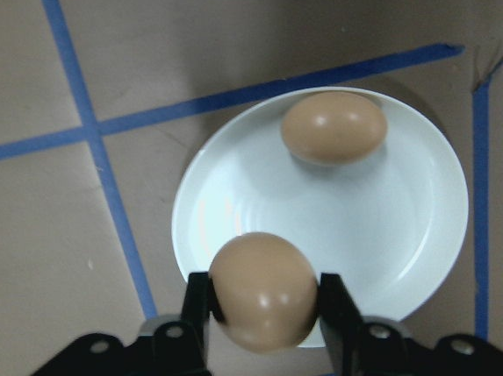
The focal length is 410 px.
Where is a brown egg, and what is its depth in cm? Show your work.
Position in the image: (262, 289)
Edges: (255, 232), (273, 350)
Apparent size = sqrt((273 - 255)^2 + (350 - 232)^2) = 119 px
Physical size ≈ 4.2 cm
Distance = focal length * physical size / apparent size = 410 * 4.2 / 119 = 14.5 cm
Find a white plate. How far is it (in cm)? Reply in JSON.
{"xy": [379, 218], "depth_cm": 26.8}
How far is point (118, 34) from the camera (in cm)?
23.8
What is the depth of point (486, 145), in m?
0.256
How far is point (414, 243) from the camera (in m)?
0.272
